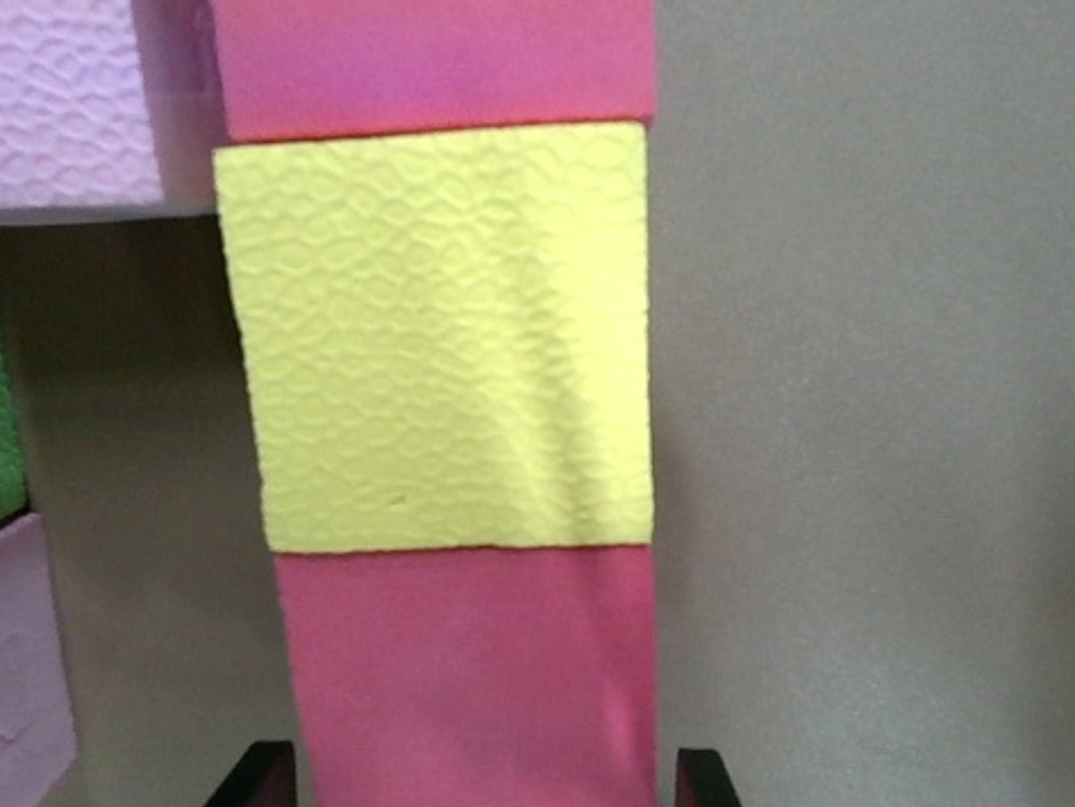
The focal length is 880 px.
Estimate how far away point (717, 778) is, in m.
0.14
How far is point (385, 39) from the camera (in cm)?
11.8
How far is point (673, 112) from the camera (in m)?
0.17
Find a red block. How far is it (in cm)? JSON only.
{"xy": [471, 708], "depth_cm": 14.4}
